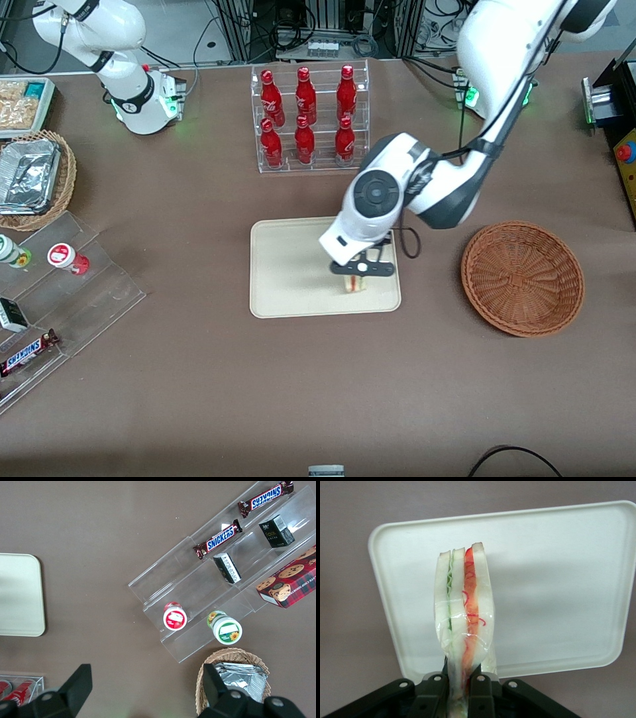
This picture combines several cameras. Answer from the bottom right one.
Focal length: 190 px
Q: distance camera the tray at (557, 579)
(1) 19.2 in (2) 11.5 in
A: (2)
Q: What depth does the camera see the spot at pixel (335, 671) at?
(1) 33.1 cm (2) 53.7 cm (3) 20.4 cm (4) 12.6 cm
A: (1)
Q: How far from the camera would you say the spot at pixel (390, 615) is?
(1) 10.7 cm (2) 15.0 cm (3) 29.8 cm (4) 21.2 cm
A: (3)
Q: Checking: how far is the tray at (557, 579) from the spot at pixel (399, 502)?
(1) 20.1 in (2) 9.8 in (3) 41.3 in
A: (2)
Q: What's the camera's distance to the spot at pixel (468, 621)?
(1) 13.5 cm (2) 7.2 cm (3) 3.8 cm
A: (1)
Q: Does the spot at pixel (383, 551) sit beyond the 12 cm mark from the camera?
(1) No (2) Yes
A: (2)
